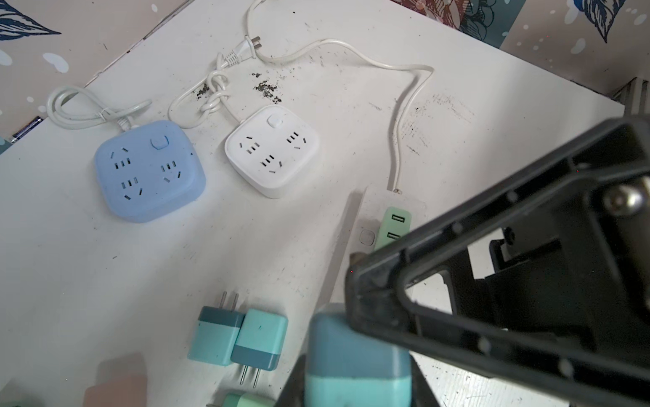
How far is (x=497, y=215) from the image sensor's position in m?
0.068

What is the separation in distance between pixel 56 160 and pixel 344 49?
0.418m

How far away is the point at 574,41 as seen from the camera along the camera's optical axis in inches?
17.06

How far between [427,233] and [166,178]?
0.342 meters

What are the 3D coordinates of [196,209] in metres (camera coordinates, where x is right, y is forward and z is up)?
(-0.153, 0.363, -0.006)

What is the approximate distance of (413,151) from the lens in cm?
38.3

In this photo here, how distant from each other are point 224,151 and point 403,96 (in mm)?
268

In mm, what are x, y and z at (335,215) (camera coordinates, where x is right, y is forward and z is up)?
(16, 351, -14)

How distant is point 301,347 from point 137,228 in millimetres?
229

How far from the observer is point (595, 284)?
0.208ft

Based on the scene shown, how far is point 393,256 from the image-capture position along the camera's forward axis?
0.072m

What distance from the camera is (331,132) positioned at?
400 mm

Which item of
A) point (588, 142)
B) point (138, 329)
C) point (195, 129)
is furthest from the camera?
point (195, 129)

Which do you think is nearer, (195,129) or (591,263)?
(591,263)

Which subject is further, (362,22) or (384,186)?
(362,22)

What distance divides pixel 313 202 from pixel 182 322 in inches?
7.24

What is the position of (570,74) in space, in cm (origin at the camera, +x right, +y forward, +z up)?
(45.2, 47.5, 22.1)

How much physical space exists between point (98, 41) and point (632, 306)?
62.6 centimetres

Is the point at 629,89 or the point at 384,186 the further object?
the point at 629,89

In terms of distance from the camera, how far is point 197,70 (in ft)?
1.482

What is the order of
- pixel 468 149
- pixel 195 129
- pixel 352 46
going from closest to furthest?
pixel 468 149, pixel 195 129, pixel 352 46

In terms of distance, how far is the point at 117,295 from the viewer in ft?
1.075

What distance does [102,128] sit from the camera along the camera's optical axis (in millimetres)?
415
